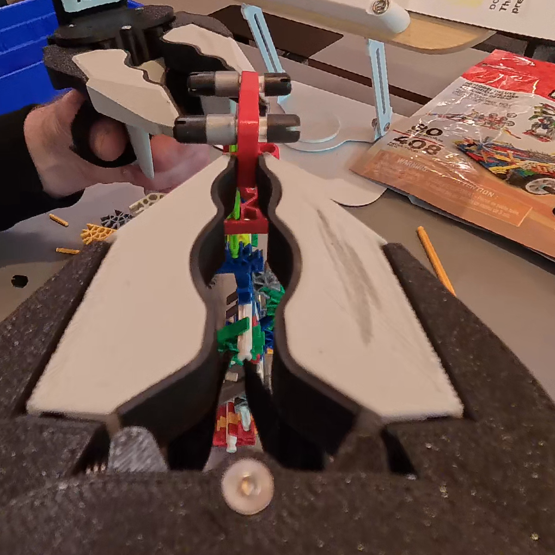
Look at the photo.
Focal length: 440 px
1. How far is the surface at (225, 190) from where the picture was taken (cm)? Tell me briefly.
The depth of the surface at (225, 190) is 11.7 centimeters.
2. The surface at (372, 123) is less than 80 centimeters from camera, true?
yes
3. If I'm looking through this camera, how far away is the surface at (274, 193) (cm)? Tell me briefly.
In camera coordinates, the surface at (274, 193) has a depth of 11.3 centimeters.
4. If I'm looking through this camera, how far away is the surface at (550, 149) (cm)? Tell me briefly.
The surface at (550, 149) is at a depth of 44.6 centimeters.
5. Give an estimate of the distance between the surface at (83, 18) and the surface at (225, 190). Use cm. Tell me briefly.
The estimated distance from the surface at (225, 190) to the surface at (83, 18) is 21.5 centimeters.
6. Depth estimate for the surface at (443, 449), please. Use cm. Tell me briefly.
The surface at (443, 449) appears at a camera distance of 6.5 centimeters.
